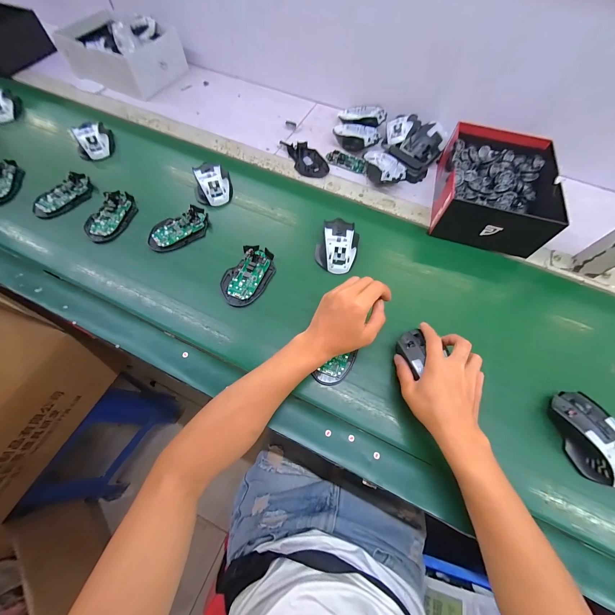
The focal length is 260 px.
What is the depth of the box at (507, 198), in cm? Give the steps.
Endpoints: (433, 194), (568, 221)
Actual span ≈ 27.4 cm
Apparent span = √((568 − 433)² + (221 − 194)²) = 138 px
Distance = focal length × actual span / apparent span = 260 × 27.4 / 138 = 51.6 cm
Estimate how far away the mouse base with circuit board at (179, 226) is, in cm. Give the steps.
Endpoints: (150, 247), (208, 214)
Actual span ≈ 12.5 cm
Apparent span = √((208 − 150)² + (247 − 214)²) = 67 px
Distance = focal length × actual span / apparent span = 260 × 12.5 / 67 = 48.5 cm
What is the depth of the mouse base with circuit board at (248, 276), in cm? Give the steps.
Endpoints: (268, 248), (228, 304)
Actual span ≈ 11.7 cm
Apparent span = √((268 − 228)² + (304 − 248)²) = 69 px
Distance = focal length × actual span / apparent span = 260 × 11.7 / 69 = 44.1 cm
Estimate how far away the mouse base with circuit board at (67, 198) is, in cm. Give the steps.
Endpoints: (37, 217), (88, 177)
Actual span ≈ 12.8 cm
Apparent span = √((88 − 37)² + (217 − 177)²) = 65 px
Distance = focal length × actual span / apparent span = 260 × 12.8 / 65 = 51.2 cm
